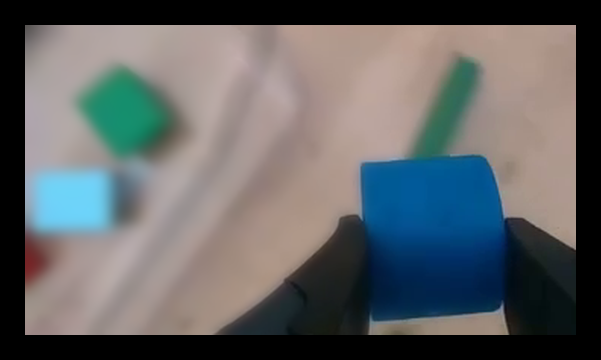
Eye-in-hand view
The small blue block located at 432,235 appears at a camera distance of 9.6 centimeters.
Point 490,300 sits 9.7 centimeters from the camera.
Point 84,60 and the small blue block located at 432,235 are 24.9 centimeters apart.
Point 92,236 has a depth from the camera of 28.1 centimeters.
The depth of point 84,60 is 28.6 centimeters.
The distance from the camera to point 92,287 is 28.0 centimeters.
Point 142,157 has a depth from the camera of 27.7 centimeters.
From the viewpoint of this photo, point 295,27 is 26.2 centimeters away.
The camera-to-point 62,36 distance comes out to 29.0 centimeters.
